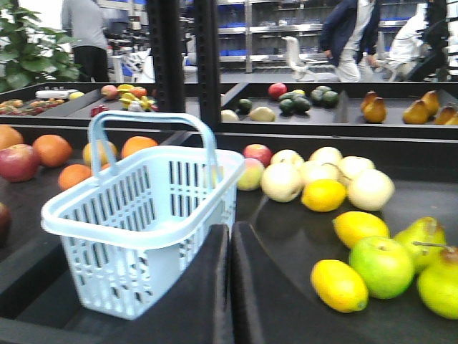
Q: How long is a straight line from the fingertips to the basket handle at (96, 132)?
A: 17.3 in
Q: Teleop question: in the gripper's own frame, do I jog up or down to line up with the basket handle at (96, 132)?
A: down
